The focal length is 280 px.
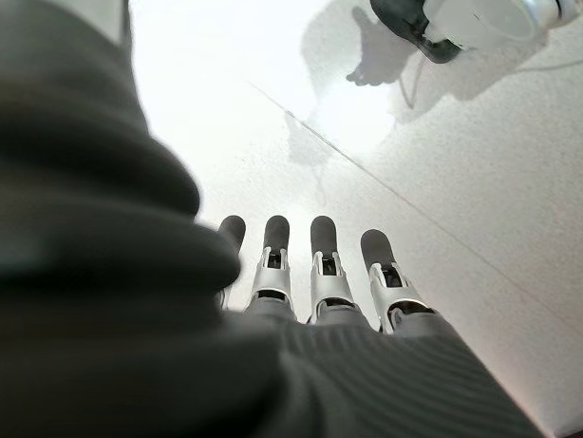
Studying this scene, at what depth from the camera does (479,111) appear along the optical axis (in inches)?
20.83

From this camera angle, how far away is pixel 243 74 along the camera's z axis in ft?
1.985

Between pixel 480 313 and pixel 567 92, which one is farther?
pixel 480 313

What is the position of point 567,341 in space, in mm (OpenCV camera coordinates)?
(604, 269, 645)

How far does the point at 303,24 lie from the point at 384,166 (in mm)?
321

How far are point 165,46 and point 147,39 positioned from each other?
1.72 inches

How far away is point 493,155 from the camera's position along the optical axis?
548mm

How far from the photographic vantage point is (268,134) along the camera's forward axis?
641 millimetres

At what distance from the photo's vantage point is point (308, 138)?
2.049 ft

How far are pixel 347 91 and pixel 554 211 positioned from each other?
17.62 inches

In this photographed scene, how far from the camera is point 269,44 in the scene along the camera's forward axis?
0.574 m

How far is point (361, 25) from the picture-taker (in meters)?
0.527

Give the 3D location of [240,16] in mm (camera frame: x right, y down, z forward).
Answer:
(-103, -410, 566)

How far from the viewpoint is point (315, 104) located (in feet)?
1.955

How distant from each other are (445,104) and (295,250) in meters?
0.443

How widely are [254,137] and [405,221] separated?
38.8 centimetres

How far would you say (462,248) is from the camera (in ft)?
2.062

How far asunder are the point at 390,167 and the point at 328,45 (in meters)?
0.271

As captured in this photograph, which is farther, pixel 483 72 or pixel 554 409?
pixel 554 409

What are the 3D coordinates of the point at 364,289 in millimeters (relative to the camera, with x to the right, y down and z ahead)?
(183, 178, 728)
